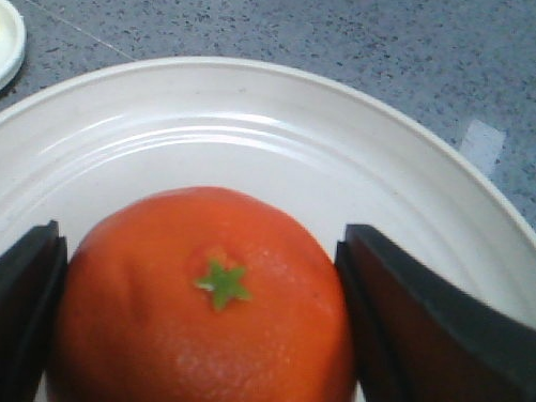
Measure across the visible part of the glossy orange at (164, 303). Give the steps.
Real size ≈ 5.4 cm
Edges: (61, 303), (343, 303)
Apparent size = 343 - 61 = 282 px
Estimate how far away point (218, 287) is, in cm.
8.8
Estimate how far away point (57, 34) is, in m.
0.233
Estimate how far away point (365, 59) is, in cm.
24.0
